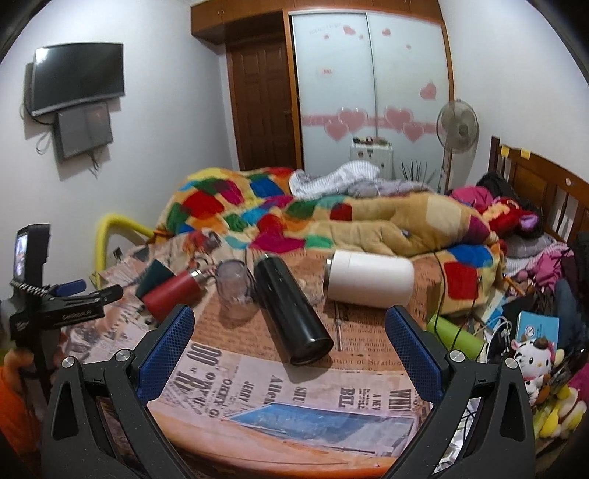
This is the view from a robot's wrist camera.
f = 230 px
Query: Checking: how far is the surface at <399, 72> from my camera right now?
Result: About 142.4 cm.
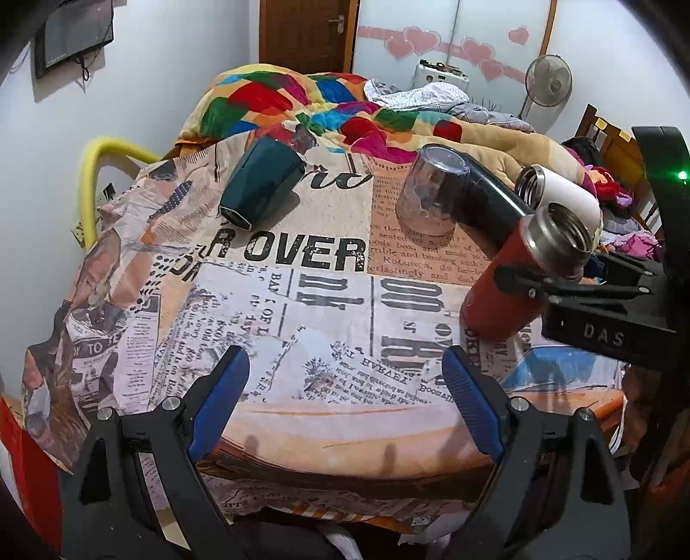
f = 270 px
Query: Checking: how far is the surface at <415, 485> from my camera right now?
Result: About 22.6 cm.
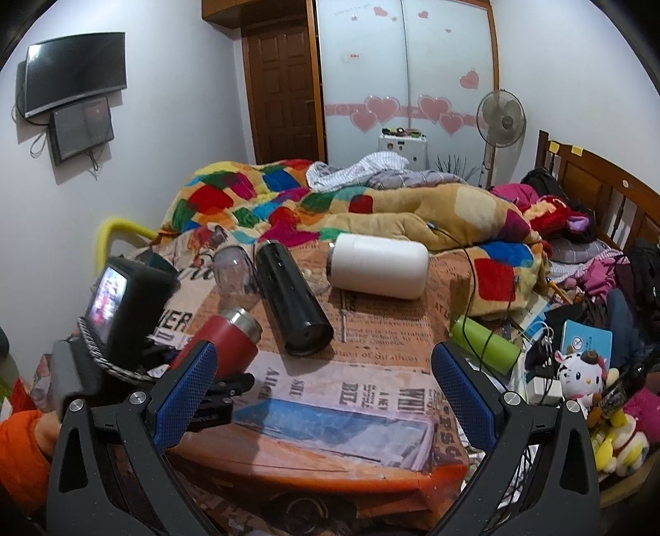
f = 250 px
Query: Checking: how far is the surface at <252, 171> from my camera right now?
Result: About 102.4 cm.
